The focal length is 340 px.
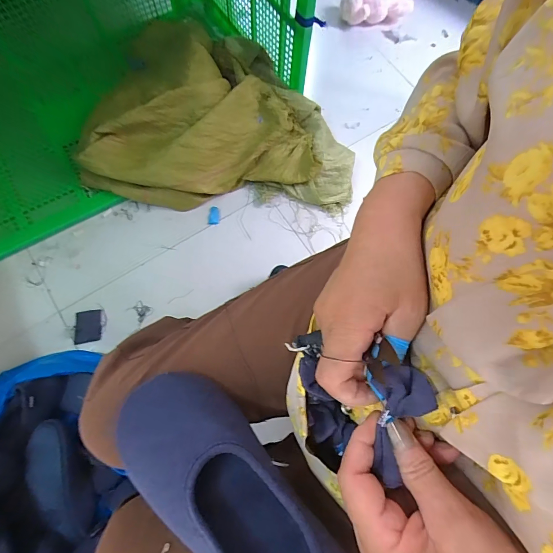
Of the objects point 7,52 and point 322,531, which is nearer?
point 322,531

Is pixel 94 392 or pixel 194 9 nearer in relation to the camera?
pixel 94 392

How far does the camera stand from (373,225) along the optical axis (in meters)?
0.25

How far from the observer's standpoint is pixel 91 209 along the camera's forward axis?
912 millimetres

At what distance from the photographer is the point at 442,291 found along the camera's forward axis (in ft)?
0.66

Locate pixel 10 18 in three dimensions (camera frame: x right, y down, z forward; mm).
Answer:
(-703, -681, 892)

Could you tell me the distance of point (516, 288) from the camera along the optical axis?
0.530 feet

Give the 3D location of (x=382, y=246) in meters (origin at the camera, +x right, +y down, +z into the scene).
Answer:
(0.072, -0.020, 0.230)

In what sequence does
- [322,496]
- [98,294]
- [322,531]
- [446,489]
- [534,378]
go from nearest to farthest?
[534,378] < [446,489] < [322,531] < [322,496] < [98,294]

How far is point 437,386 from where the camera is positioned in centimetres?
22.0

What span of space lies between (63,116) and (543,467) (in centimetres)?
126.9

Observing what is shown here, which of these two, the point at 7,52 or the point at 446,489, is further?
the point at 7,52

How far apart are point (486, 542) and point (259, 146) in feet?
2.93

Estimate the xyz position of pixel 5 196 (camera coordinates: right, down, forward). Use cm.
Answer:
(-71.7, -21.1, 89.3)

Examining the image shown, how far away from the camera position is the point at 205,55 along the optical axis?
870 millimetres

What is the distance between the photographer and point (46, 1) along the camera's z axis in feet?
3.00

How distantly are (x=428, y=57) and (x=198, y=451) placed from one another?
138.4 centimetres

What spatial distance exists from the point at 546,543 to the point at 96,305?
35.02 inches

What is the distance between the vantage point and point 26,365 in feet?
2.49

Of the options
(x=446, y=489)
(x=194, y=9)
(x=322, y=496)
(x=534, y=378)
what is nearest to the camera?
(x=534, y=378)

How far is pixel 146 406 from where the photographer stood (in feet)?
0.93

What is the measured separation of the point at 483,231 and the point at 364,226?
0.09 m

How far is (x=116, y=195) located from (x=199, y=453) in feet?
2.69
